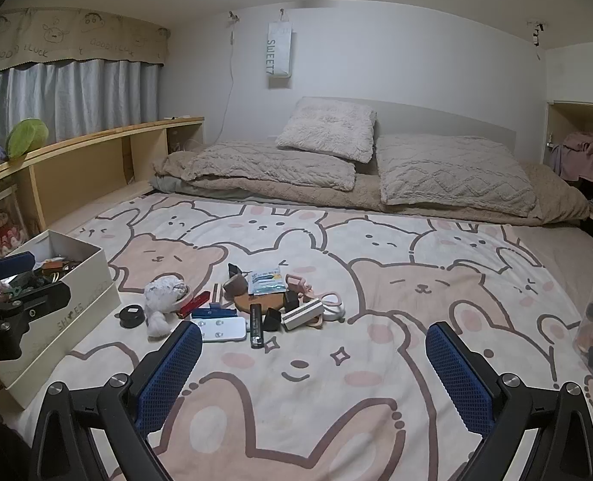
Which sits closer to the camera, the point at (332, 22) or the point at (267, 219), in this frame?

the point at (267, 219)

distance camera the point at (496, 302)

0.406 meters

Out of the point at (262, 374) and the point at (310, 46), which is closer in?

the point at (262, 374)

